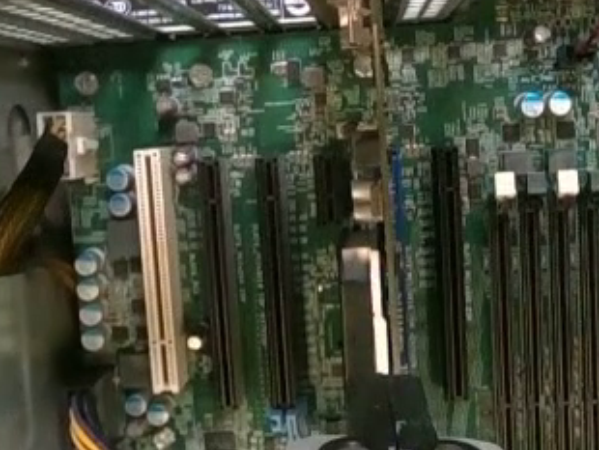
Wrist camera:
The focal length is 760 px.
How far is the spot at (153, 128) from me, looking through this camera?
Answer: 27.3 cm
Need depth of the spot at (143, 178) from the camera.
Answer: 26.3 cm
Of the two, the spot at (377, 427) and the spot at (433, 170), which one is farther back?
Answer: the spot at (433, 170)
Depth reading at the spot at (221, 261)?
Answer: 27.2 cm
